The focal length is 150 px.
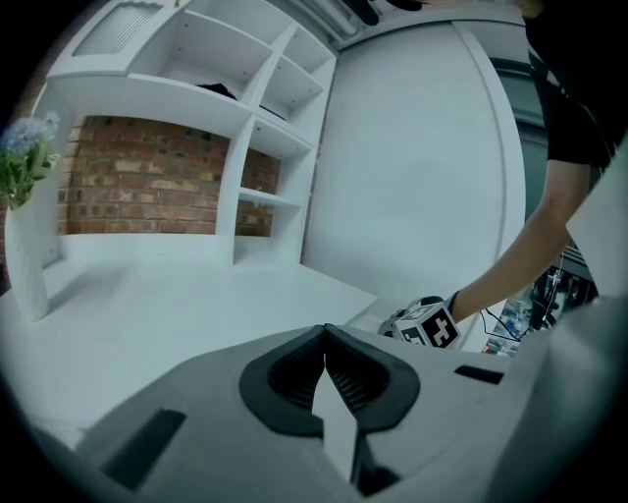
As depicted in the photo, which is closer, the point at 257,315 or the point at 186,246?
the point at 257,315

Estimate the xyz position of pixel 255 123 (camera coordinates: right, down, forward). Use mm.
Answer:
(-202, -419, 373)

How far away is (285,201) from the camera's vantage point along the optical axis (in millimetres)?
521

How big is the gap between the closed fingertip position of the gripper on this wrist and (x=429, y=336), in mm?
153

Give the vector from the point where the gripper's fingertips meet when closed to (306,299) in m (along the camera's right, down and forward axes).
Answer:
(-0.034, 0.063, 0.240)

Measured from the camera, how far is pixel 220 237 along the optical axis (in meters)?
0.482

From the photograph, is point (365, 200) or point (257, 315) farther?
point (365, 200)

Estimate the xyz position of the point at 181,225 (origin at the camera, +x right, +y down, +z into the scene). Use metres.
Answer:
(-0.579, -0.110, 0.493)

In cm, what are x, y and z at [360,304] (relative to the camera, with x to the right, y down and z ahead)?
(11.2, 13.7, 36.6)

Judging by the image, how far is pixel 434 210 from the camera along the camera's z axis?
522mm

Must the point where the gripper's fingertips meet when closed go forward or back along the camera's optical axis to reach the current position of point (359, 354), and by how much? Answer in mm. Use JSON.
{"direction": "back", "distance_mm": 42}

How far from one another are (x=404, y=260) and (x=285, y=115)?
0.965 meters

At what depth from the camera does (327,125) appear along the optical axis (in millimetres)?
889

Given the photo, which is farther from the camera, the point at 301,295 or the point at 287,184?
the point at 287,184

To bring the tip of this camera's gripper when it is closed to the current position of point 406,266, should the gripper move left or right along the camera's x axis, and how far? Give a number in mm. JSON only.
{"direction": "right", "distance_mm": 395}

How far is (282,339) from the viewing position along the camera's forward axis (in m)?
0.082

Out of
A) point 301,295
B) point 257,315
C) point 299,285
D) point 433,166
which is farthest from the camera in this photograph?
point 433,166

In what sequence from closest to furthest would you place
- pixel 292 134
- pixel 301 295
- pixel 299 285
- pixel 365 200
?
pixel 301 295, pixel 299 285, pixel 292 134, pixel 365 200

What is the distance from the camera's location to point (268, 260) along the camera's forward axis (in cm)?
57.8

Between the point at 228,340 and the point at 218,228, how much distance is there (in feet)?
1.530

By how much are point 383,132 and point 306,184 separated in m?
0.552

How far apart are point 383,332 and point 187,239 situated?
71.9 centimetres

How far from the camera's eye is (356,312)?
12.71 inches

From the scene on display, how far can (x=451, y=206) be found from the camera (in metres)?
0.471

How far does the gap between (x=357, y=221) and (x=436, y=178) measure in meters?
0.433

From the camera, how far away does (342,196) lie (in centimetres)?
83.1

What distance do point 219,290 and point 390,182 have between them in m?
0.800
